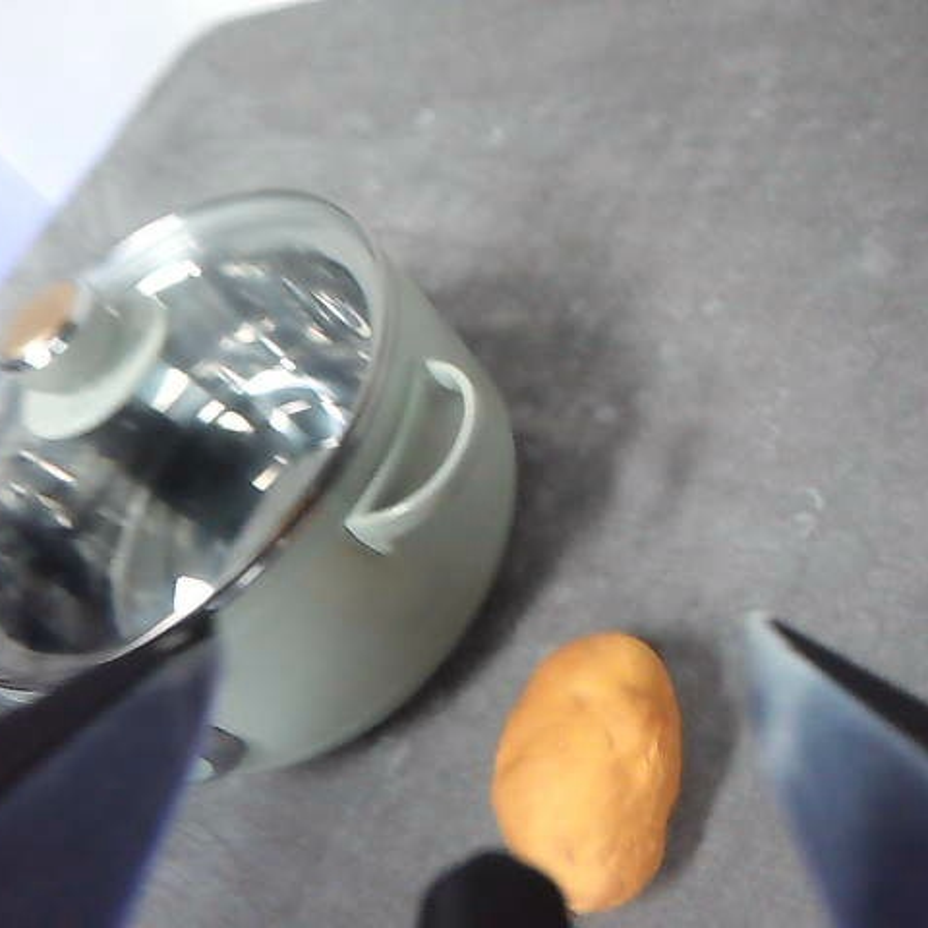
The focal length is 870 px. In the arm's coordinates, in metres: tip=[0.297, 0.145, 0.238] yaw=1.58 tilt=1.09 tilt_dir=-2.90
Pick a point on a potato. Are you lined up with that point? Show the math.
Potato: at (592, 768)
Where the gripper would land if lowered vertically: (737, 925)
Offset right in the image: about -0.032 m
Offset up in the image: about 0.039 m
Image right, in the arm's axes = (cos(yaw), sin(yaw)) = (cos(1.58), sin(1.58)) = (-0.009, 1.000)
Image up, in the arm's axes = (-sin(yaw), cos(yaw)) = (-1.000, -0.009)
Move = offset right * image right + offset up * image up = -0.032 * (-0.009, 1.000) + 0.039 * (-1.000, -0.009) = (-0.039, -0.032) m
New position = tip + move = (0.297, 0.145) + (-0.039, -0.032) = (0.258, 0.113) m
Length of the move = sqrt((-0.039)^2 + (-0.032)^2) = 0.050 m
Lined up (within 0.02 m)? 0.050 >= 0.02, so no
